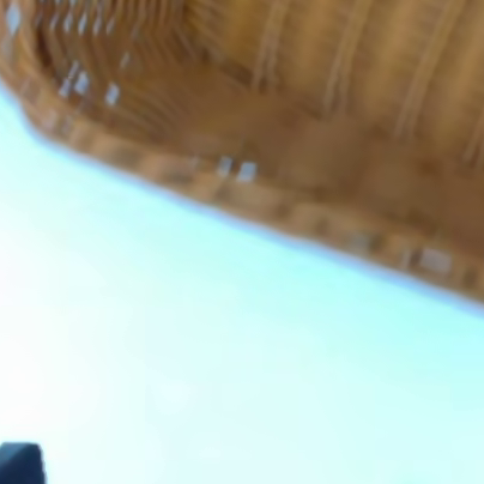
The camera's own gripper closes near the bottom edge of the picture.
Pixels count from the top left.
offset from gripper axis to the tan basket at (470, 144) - right 59mm, up 24mm
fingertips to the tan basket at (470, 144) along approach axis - 145mm
